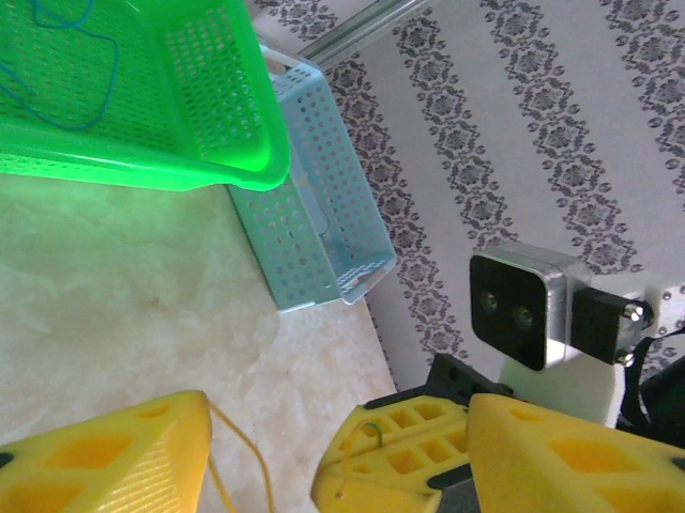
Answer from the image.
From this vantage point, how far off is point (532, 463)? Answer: It's roughly 65 millimeters from the lens.
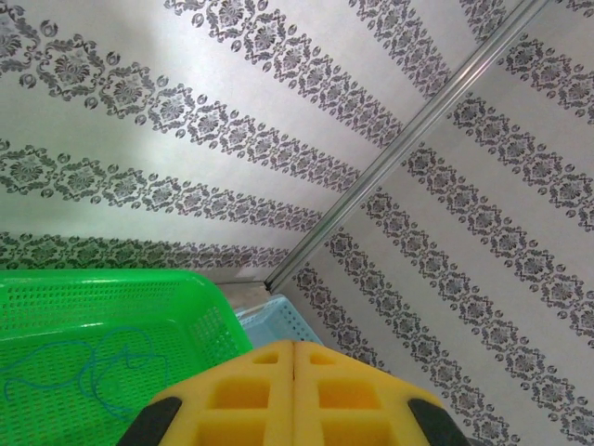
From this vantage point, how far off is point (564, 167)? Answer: It's roughly 648 millimeters from the lens.
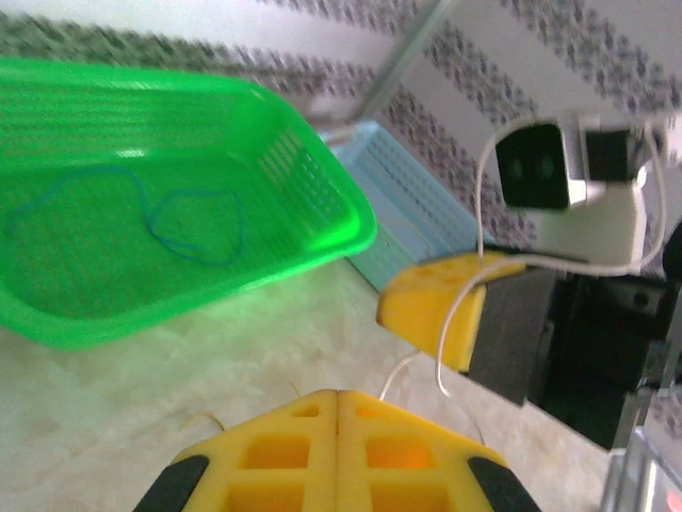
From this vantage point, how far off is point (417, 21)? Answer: It's roughly 728 millimeters from the lens.
